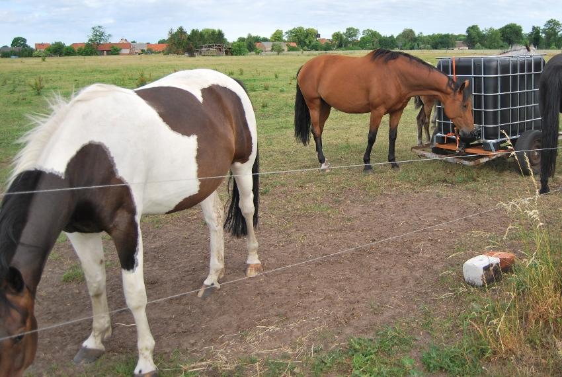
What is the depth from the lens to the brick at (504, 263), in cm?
408.6
